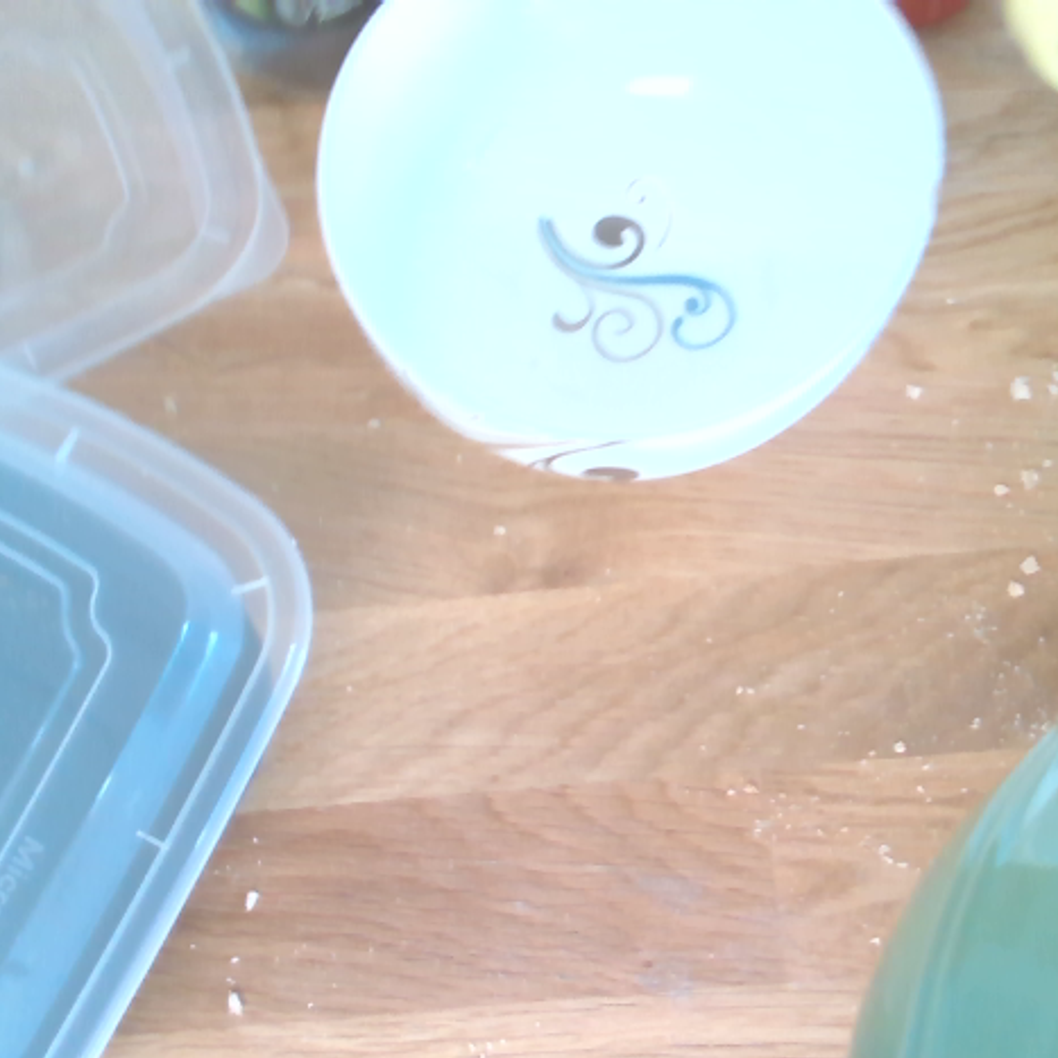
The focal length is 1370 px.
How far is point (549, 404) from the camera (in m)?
0.35
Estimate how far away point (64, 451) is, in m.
0.31
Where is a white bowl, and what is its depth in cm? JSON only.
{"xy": [626, 227], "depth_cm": 36.3}
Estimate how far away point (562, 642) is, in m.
0.34
